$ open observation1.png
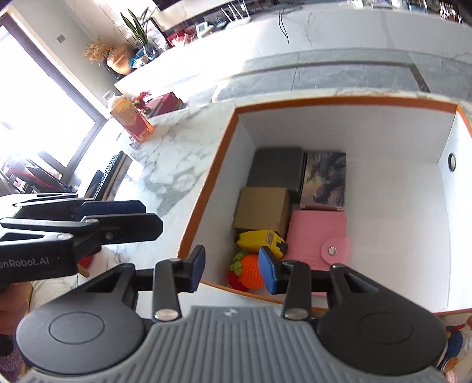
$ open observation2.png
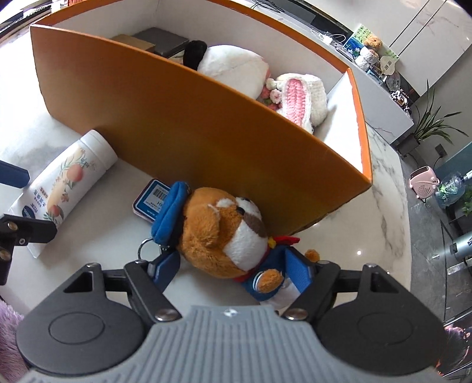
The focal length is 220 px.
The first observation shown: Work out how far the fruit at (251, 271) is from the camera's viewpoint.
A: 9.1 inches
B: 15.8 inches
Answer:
A
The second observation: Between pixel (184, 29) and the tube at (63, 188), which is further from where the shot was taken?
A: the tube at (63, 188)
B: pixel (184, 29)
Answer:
B
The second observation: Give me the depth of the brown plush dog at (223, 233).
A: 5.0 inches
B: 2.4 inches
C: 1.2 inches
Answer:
A
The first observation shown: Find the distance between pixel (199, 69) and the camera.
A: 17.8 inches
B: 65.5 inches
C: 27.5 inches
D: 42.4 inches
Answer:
B
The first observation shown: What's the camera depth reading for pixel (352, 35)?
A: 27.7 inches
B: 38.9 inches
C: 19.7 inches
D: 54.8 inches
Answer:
B
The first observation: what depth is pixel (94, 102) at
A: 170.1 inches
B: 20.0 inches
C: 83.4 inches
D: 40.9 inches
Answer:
C
